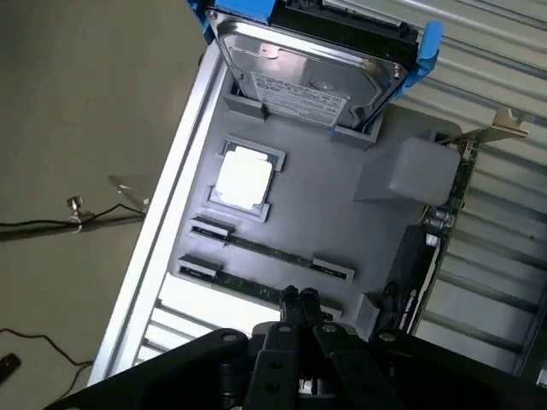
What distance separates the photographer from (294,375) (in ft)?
0.264

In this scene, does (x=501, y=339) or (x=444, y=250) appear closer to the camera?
(x=444, y=250)

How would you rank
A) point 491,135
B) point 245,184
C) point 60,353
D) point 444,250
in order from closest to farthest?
point 491,135 → point 444,250 → point 245,184 → point 60,353

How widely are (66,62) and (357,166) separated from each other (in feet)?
4.474

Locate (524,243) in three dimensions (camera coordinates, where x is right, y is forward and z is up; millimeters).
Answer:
(226, 298, -31)

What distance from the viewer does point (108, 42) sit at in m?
1.229

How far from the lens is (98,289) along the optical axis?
4.038 feet

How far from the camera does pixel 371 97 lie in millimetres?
188

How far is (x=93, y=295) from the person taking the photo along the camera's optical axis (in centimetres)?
123.2

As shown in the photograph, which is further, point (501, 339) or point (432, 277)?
point (501, 339)

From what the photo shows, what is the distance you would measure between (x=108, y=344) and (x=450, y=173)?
32.2cm

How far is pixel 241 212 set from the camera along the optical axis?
296 millimetres

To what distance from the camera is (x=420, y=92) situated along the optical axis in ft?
0.991

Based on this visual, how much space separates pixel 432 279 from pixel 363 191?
81 mm

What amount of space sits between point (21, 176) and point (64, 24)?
0.591 m

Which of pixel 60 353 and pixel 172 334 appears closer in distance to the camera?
pixel 172 334

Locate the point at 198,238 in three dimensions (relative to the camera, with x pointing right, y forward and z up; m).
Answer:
(-0.068, 0.308, -0.027)

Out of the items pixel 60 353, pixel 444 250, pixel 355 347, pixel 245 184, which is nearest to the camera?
pixel 355 347

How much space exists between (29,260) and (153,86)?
0.797 m

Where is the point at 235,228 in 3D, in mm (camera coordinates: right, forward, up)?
(-34, 306, -18)

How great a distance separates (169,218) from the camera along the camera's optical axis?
31.7 centimetres

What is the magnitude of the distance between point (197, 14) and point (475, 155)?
0.189 meters

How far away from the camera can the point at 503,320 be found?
0.301 meters
